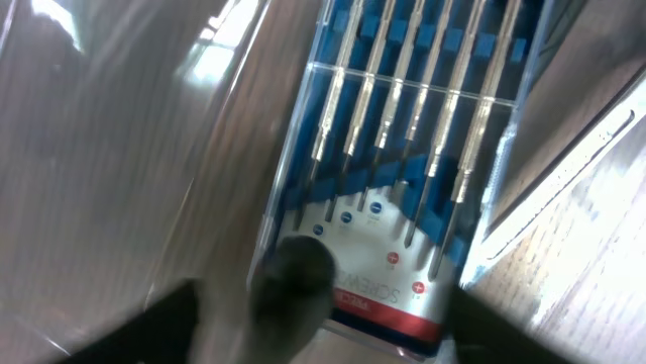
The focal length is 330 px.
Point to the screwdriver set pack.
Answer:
(405, 152)

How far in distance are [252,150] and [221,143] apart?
0.048 ft

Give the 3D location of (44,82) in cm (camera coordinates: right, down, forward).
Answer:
(-13.6, -4.8, 15.7)

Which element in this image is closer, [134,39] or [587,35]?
[587,35]

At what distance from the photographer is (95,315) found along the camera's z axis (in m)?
0.164

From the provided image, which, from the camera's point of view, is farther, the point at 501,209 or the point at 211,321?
the point at 211,321

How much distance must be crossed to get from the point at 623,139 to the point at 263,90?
143mm

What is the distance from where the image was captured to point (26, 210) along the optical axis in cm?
16.4

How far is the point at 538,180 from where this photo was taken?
0.128 m

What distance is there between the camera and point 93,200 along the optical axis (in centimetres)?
16.0

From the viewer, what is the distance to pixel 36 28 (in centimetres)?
15.5

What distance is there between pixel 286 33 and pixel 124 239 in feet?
0.396

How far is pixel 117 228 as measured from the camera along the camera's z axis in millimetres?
156

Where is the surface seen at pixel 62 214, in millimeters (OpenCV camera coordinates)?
(-132, 16, 163)

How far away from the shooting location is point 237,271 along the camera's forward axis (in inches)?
5.92

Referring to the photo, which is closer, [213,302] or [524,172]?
[524,172]

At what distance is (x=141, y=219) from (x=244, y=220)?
0.049 meters

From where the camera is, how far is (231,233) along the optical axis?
0.148 meters
